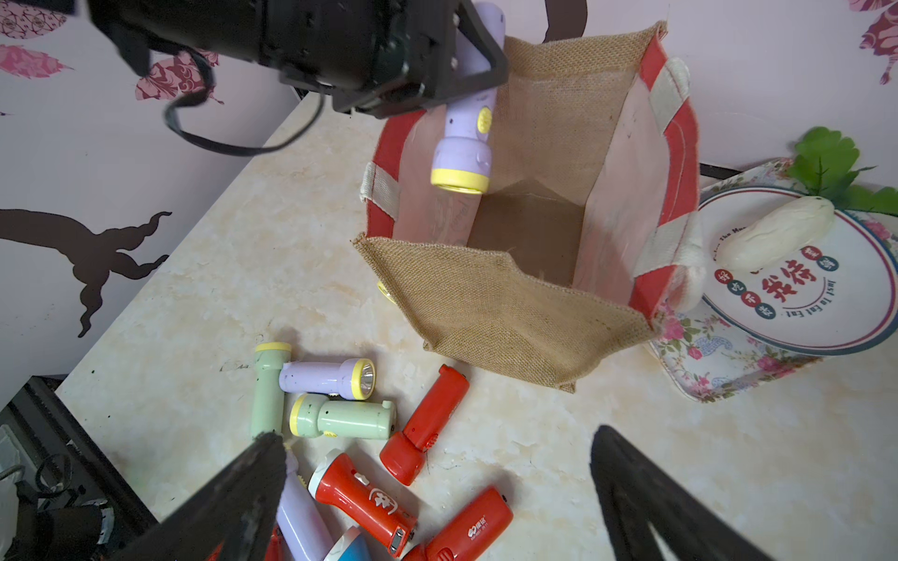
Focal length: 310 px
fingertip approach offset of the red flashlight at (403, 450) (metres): 0.159
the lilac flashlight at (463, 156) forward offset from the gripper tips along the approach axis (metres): 0.189
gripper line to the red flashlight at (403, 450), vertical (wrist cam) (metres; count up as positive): -0.226
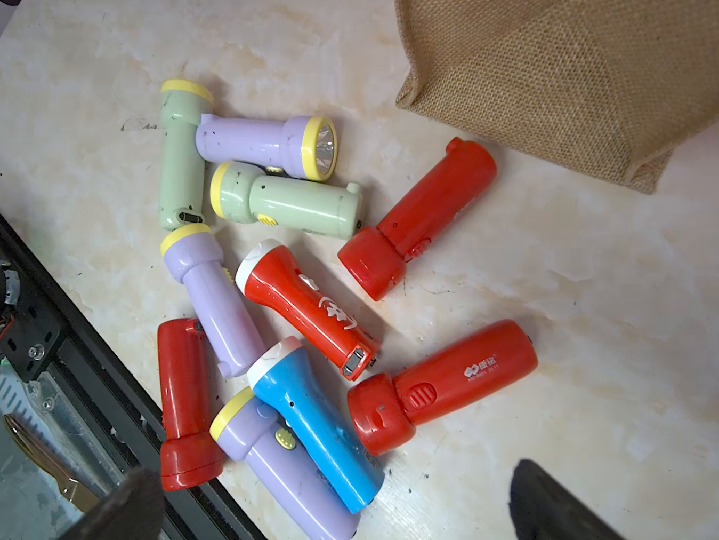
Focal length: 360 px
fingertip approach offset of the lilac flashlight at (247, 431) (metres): 0.124
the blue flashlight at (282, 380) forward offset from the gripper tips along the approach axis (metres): 0.135
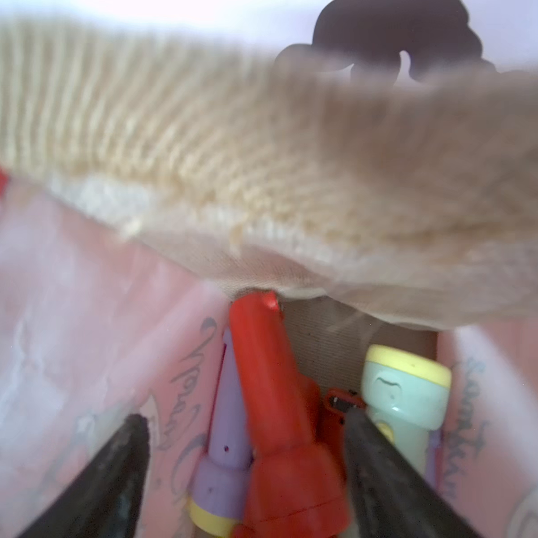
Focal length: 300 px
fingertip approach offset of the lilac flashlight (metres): 0.050
